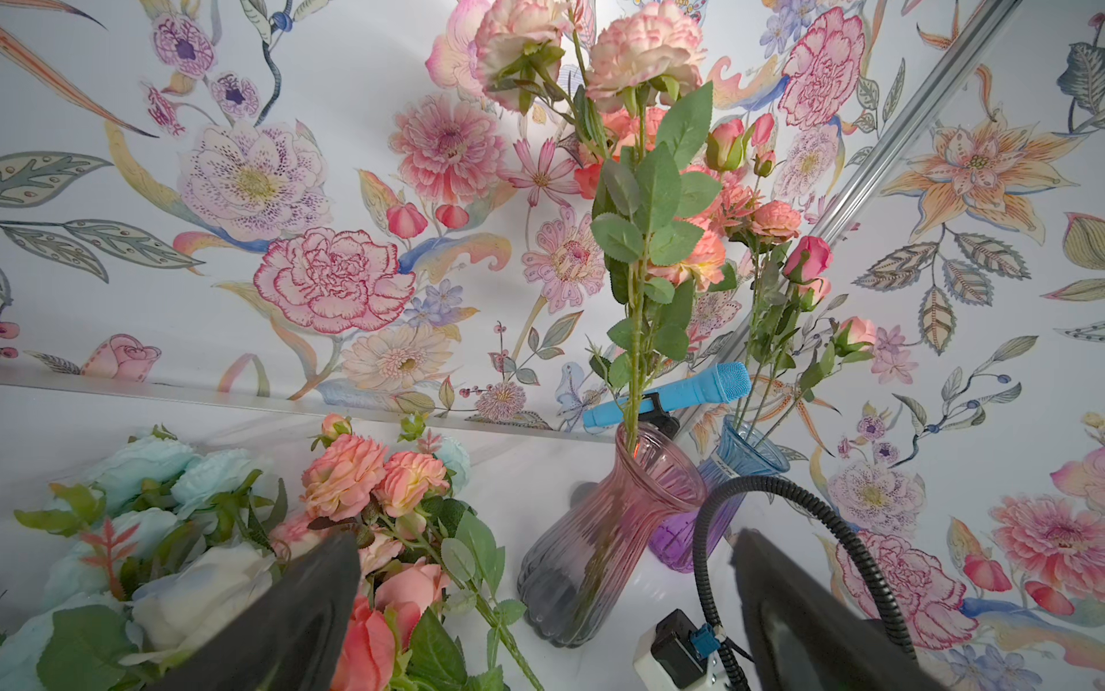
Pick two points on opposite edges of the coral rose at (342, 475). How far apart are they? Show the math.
Real span: about 5.1 cm
Edges: (323, 456), (368, 501)
Span in the image = sqrt((368 - 323)^2 + (501 - 456)^2) = 64 px
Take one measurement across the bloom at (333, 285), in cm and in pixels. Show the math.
Real span: about 11.9 cm
Edges: (330, 333), (338, 232)
Span in the image = sqrt((338 - 330)^2 + (333 - 232)^2) = 101 px
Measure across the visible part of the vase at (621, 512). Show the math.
Real span: about 22.5 cm
Edges: (530, 624), (676, 446)
Span in the image = sqrt((676 - 530)^2 + (624 - 446)^2) = 230 px
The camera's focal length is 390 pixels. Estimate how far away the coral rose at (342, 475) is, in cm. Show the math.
Depth = focal length * real span / span in the image = 390 * 5.1 / 64 = 31.1 cm
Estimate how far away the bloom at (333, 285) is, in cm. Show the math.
Depth = focal length * real span / span in the image = 390 * 11.9 / 101 = 46.0 cm
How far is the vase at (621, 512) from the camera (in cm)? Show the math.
Depth = focal length * real span / span in the image = 390 * 22.5 / 230 = 38.2 cm
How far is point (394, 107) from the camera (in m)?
0.38
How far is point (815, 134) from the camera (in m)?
0.64
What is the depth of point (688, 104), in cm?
25.3
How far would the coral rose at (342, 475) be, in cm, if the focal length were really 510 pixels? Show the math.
Depth = focal length * real span / span in the image = 510 * 5.1 / 64 = 40.6 cm
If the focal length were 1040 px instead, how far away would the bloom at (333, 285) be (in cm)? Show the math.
Depth = focal length * real span / span in the image = 1040 * 11.9 / 101 = 122.5 cm
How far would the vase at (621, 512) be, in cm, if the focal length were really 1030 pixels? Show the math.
Depth = focal length * real span / span in the image = 1030 * 22.5 / 230 = 100.8 cm
